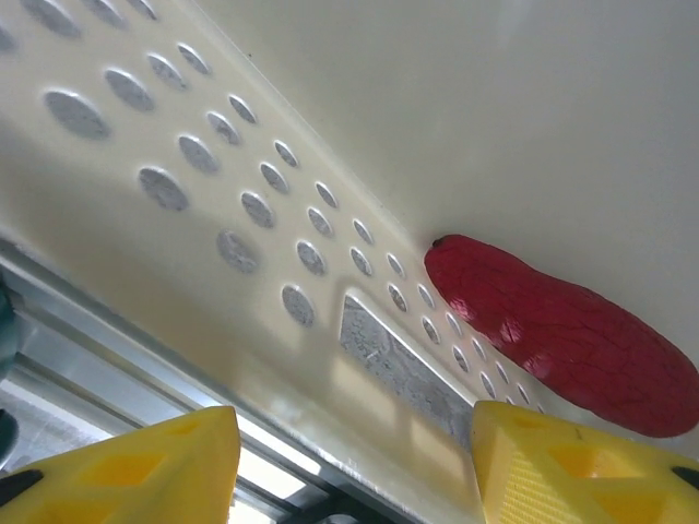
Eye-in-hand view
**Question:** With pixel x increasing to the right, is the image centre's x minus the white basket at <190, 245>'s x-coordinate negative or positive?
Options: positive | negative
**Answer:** positive

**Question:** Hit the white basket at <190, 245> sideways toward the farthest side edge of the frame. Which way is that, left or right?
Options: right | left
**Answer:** right

